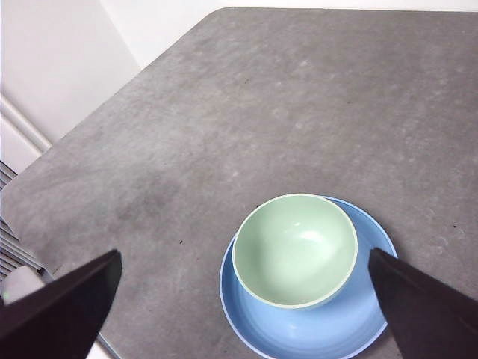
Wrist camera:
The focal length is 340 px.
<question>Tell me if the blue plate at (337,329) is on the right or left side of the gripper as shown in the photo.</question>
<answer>right</answer>
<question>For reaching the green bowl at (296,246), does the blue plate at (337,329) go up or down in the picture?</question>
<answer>up</answer>
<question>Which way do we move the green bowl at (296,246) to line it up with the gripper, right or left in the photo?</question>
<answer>left</answer>
